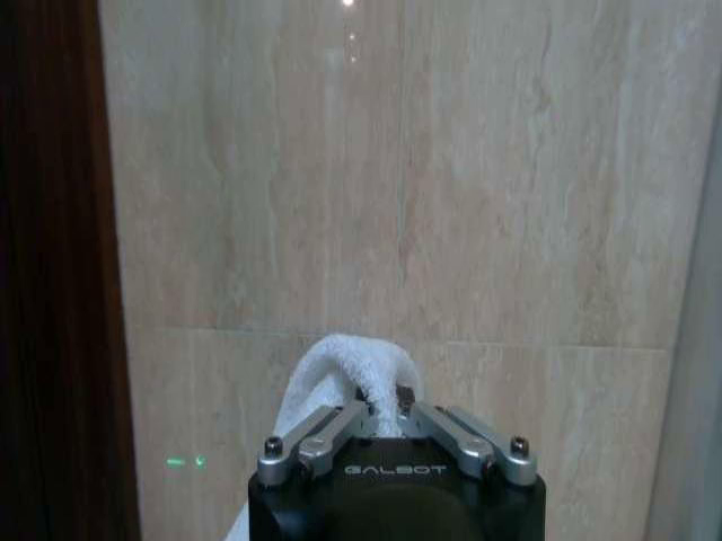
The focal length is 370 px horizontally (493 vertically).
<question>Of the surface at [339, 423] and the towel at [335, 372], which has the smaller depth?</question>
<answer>The surface at [339, 423].</answer>
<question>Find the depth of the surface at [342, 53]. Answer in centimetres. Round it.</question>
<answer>About 34 centimetres.</answer>
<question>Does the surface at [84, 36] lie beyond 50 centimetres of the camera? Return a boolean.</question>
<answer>False</answer>
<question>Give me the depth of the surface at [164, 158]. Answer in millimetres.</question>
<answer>About 359 millimetres.</answer>
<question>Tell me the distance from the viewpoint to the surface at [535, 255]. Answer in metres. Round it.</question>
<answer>About 0.37 metres.</answer>
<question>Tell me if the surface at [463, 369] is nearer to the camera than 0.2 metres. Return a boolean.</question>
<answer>False</answer>
